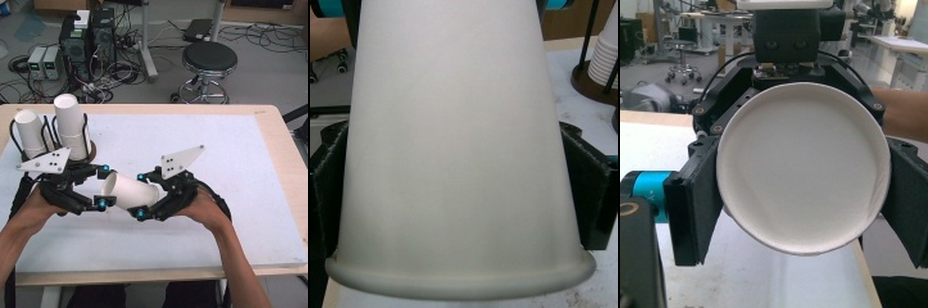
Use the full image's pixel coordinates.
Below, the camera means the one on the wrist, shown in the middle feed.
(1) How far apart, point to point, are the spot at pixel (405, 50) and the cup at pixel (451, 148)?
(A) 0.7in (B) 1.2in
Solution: B
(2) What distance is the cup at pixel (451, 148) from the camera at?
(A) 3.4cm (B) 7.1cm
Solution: B
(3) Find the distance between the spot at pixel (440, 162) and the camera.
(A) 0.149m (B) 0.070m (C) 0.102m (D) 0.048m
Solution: B
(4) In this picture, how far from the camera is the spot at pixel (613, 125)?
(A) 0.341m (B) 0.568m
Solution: A
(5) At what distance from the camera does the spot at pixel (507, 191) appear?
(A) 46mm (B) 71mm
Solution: B
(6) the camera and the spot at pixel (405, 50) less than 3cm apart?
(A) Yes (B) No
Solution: B
